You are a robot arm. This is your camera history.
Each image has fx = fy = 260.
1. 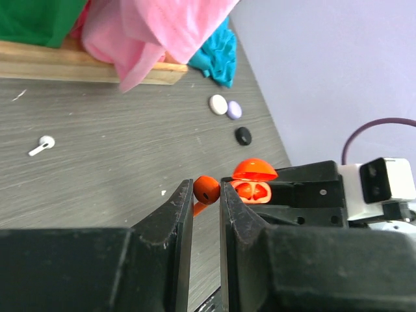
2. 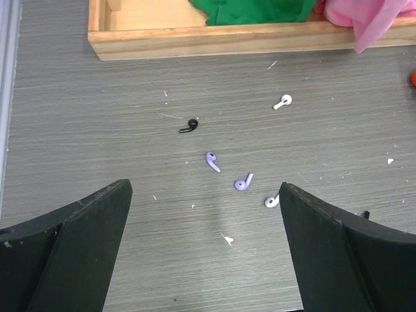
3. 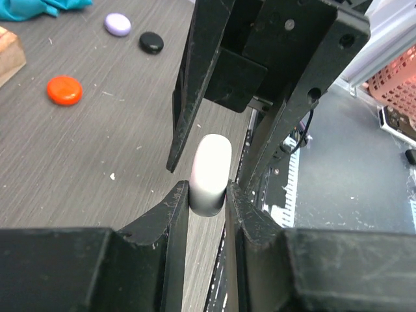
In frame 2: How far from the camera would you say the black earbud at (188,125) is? About 39.5 cm
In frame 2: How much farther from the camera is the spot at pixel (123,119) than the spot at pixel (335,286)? About 31.2 cm
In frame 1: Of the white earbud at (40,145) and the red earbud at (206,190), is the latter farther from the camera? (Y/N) N
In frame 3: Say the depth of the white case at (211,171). About 13.0 cm
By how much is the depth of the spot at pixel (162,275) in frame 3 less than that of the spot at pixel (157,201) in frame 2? 29.9 cm
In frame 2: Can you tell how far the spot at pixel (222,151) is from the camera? About 38.8 cm
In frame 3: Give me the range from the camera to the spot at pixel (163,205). About 10.3 cm
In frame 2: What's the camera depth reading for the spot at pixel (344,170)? About 38.6 cm
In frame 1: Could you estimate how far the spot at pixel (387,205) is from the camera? About 24.3 cm
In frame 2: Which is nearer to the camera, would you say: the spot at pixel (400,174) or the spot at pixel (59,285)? The spot at pixel (59,285)
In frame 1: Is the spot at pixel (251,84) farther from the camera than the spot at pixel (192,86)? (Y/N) Y
